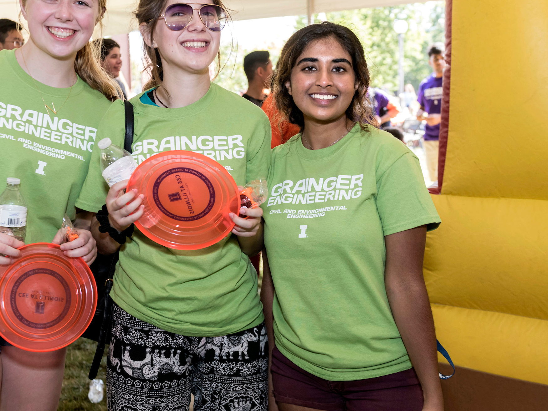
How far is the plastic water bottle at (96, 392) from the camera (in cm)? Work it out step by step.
Opposite edges: (98, 378), (94, 403)
True size ≈ 17.9 cm
Apparent size = √((98 - 94)² + (403 - 378)²) = 25 px
Focal length ≈ 520 px
Distance from the camera = focal length × true size / apparent size = 520 × 17.9 / 25 = 372.3 cm
